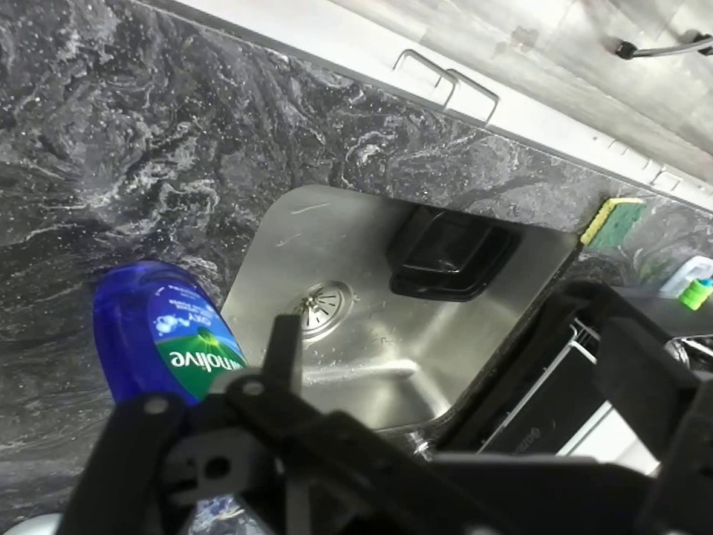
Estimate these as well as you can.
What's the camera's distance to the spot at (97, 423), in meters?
0.489 meters
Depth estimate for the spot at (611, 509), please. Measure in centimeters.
8.5 centimeters
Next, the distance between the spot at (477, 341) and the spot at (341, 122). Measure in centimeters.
58.6 centimeters
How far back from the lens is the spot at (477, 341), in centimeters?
91.0 centimeters
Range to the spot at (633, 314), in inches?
29.6 inches
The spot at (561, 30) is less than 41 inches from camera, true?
no
